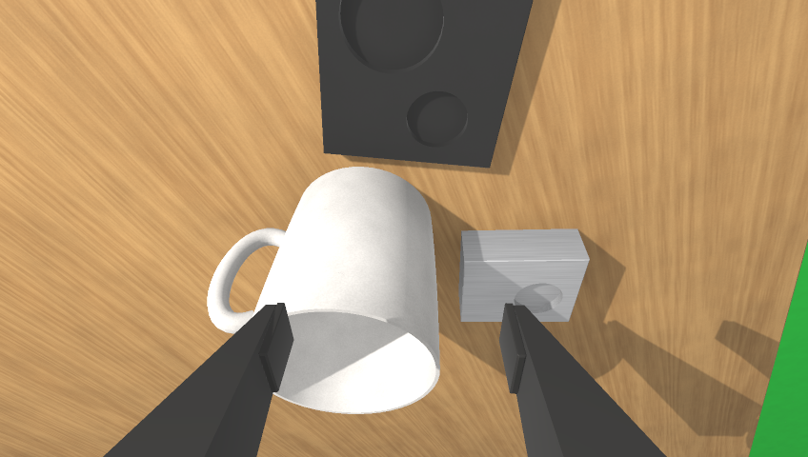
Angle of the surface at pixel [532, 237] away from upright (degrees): 0 deg
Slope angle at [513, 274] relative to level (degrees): 0 deg
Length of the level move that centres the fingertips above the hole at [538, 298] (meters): 0.132 m
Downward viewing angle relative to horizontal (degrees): 48 deg
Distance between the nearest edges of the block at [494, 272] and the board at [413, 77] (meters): 0.053 m
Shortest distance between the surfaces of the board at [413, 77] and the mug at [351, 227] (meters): 0.012 m
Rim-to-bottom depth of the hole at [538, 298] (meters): 0.006 m
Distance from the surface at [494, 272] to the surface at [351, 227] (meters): 0.100 m
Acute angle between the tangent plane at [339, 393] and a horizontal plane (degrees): 90 deg
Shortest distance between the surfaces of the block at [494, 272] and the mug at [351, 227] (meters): 0.018 m
